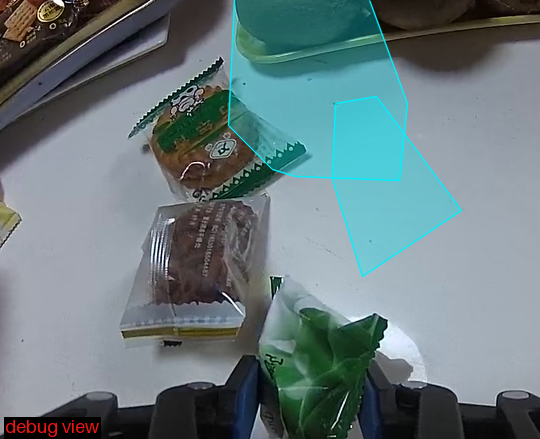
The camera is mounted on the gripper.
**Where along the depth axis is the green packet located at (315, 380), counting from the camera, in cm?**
12.5

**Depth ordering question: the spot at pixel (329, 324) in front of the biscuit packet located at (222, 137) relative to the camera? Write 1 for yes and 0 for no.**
1

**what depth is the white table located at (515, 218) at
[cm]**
16.9

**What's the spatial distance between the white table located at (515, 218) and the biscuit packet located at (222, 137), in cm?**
13.4

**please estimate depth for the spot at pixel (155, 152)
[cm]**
22.9

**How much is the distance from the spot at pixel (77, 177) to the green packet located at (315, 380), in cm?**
21.8

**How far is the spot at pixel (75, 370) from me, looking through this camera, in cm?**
21.6

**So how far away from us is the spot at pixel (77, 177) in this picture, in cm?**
27.9

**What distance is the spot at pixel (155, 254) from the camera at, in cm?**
18.5

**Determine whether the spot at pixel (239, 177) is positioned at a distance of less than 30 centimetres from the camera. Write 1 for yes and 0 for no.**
1

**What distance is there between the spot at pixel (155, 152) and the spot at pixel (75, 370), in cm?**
11.9

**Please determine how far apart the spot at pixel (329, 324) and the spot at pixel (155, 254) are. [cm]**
8.3

